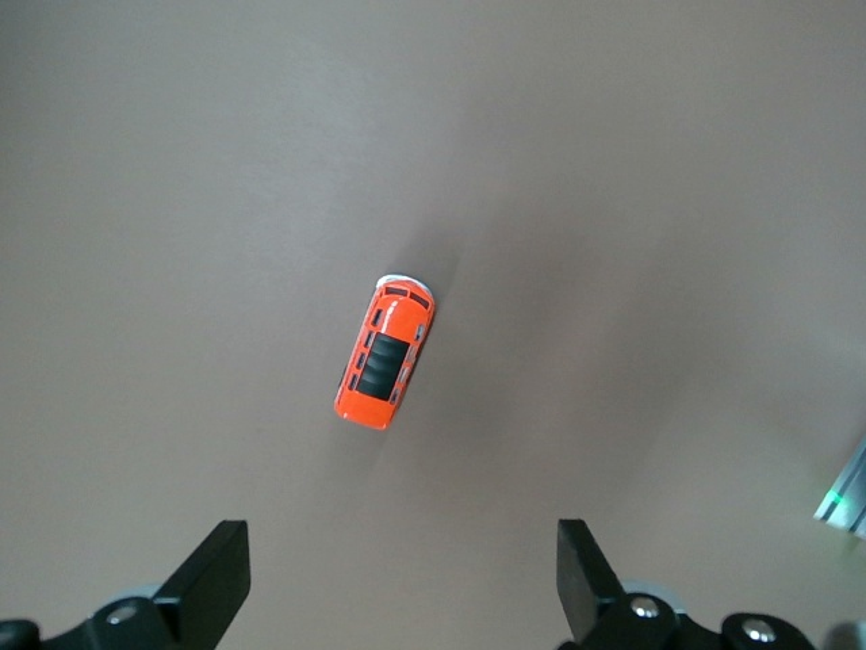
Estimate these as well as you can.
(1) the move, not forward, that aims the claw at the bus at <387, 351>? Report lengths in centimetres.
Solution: 2.8 cm left / 2.5 cm up
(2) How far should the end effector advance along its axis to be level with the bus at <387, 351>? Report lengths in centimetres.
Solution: around 24.3 cm
